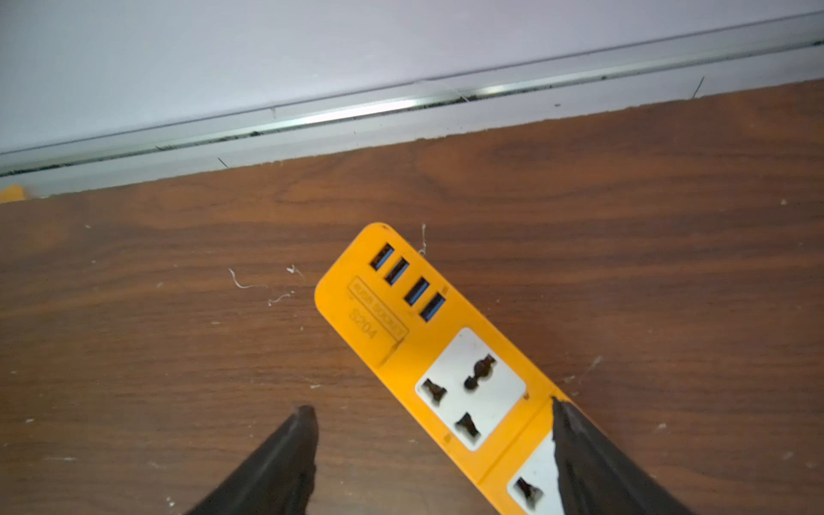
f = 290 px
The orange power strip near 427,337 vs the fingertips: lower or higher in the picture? higher
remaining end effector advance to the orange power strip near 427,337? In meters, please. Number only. 0.030
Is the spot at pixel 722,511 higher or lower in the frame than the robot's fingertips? lower
